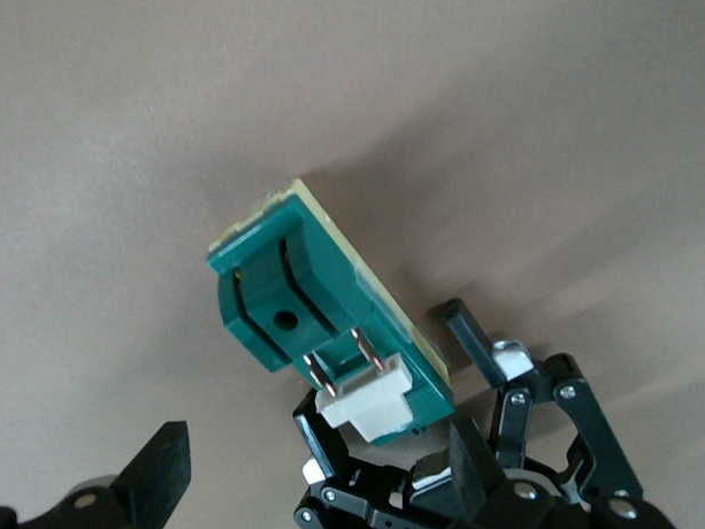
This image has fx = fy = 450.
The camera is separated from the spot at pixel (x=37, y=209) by 18.4cm.
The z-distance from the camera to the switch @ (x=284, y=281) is 14.8cm.
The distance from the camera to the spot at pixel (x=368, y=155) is 17.1cm.
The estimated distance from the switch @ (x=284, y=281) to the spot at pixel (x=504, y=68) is 10.7cm.
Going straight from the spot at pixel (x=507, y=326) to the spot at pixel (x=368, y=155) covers 10.2cm.
